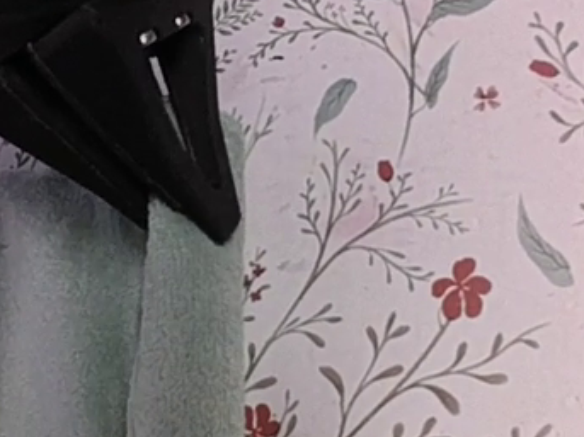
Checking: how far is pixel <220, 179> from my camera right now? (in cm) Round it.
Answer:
17
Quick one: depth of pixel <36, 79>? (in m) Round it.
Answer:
0.13
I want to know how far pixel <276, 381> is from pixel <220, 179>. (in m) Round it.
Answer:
0.06
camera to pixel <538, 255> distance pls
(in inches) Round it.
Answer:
7
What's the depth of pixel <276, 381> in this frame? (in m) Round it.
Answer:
0.17
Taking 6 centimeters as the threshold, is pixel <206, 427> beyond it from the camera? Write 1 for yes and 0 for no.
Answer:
1
